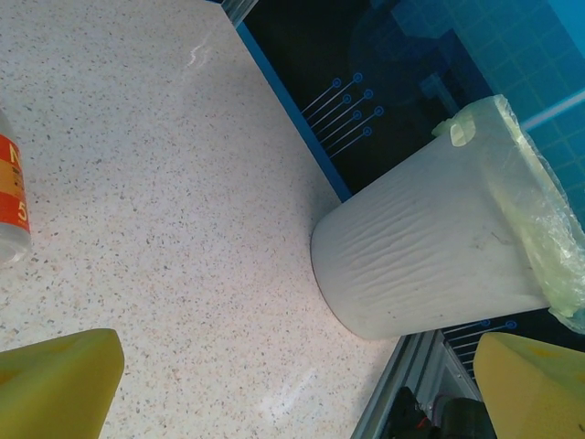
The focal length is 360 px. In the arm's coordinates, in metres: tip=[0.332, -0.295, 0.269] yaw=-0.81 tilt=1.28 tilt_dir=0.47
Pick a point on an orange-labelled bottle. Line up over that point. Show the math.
Orange-labelled bottle: at (10, 202)
Spot straight below the gripper: below the picture
Offset right in the picture ~ -0.087 m
Offset up in the picture ~ 0.127 m
Picture right, in the arm's axes = (cos(yaw), sin(yaw)) = (cos(-0.81), sin(-0.81)) = (0.689, -0.724)
Picture up, in the arm's axes = (-sin(yaw), cos(yaw)) = (0.724, 0.689)
Move = offset right * picture right + offset up * picture up = -0.087 * (0.689, -0.724) + 0.127 * (0.724, 0.689) = (0.032, 0.150) m
Target = tip + move = (0.332, -0.295) + (0.032, 0.150) = (0.364, -0.145) m
Distance to move = sqrt(0.032**2 + 0.150**2) = 0.153 m
Lined up before the move (within 0.02 m)? 0.153 >= 0.02, so no
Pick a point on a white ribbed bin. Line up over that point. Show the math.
White ribbed bin: at (430, 257)
Spot straight below the gripper: below the picture
Offset right in the picture ~ 0.277 m
Offset up in the picture ~ 0.192 m
Picture right, in the arm's axes = (cos(yaw), sin(yaw)) = (cos(-0.81), sin(-0.81)) = (0.689, -0.724)
Picture up, in the arm's axes = (-sin(yaw), cos(yaw)) = (0.724, 0.689)
Move = offset right * picture right + offset up * picture up = 0.277 * (0.689, -0.724) + 0.192 * (0.724, 0.689) = (0.330, -0.068) m
Target = tip + move = (0.332, -0.295) + (0.330, -0.068) = (0.662, -0.363) m
Distance to move = sqrt(0.330**2 + (-0.068)**2) = 0.337 m
Lined up before the move (within 0.02 m)? 0.337 >= 0.02, so no
